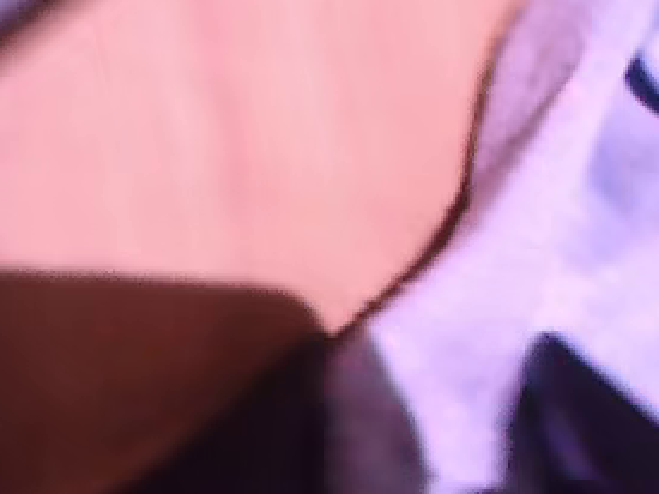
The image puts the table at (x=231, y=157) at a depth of 13.5cm.
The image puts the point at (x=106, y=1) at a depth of 12.8cm.
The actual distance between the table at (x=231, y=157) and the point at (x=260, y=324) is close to 2.1cm.
